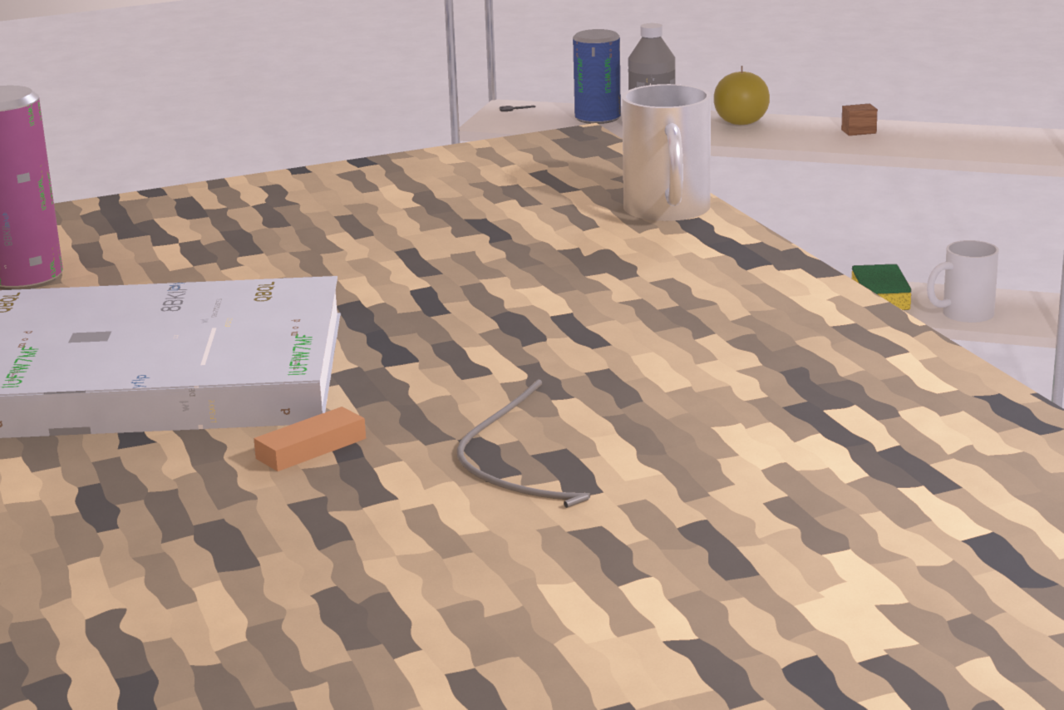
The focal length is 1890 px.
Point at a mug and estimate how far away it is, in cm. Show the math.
Location: (667, 151)
Endpoints: (623, 152), (710, 152)
Span in pixels = 710 - 623 = 87 px
Physical span ≈ 6.4 cm
Distance from the camera = focal length × physical span / span in pixels = 1890 × 6.4 / 87 = 139.0 cm
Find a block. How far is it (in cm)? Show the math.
Location: (309, 438)
Endpoints: (256, 458), (364, 419)
Span in pixels = √((364 - 256)² + (458 - 419)²) = 115 px
Physical span ≈ 6.5 cm
Distance from the camera = focal length × physical span / span in pixels = 1890 × 6.5 / 115 = 106.8 cm
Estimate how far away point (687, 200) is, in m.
1.400
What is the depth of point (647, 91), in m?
1.425
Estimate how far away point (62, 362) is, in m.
1.122
